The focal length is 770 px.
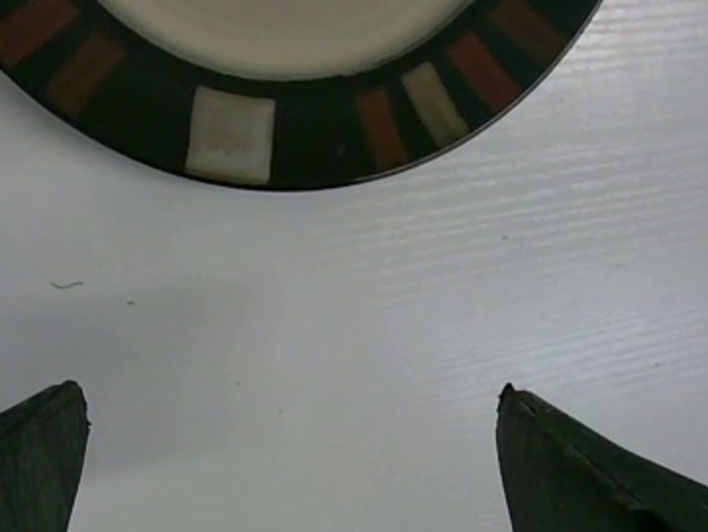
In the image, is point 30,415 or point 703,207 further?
point 703,207

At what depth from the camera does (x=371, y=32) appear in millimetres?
246

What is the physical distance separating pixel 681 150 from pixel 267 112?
15.8 centimetres

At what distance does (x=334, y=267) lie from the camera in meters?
0.27

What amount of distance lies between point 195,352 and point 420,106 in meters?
0.11

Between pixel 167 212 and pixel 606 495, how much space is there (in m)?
0.19

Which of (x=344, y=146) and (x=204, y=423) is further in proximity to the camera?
(x=204, y=423)

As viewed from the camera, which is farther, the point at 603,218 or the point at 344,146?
the point at 603,218

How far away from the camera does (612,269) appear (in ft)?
0.98

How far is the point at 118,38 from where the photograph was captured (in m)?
0.23

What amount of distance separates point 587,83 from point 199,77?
0.14 meters

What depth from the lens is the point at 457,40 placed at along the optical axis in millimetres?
248

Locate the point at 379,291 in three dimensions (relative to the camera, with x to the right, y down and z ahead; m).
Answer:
(0.009, 0.009, 0.279)

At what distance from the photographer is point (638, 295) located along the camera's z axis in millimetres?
303

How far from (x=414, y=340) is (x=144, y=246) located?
103mm

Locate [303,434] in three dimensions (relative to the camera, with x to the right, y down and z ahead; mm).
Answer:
(-19, 63, 285)

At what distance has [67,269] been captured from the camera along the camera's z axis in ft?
0.83

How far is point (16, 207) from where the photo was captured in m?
0.24

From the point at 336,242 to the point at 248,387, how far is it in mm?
61

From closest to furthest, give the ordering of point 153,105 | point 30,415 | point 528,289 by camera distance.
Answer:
point 30,415
point 153,105
point 528,289

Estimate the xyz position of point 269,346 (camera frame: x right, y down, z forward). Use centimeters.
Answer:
(-3.0, 2.9, 27.4)

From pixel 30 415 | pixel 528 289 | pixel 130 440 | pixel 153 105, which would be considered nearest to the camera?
pixel 30 415

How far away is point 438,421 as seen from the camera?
0.30 m
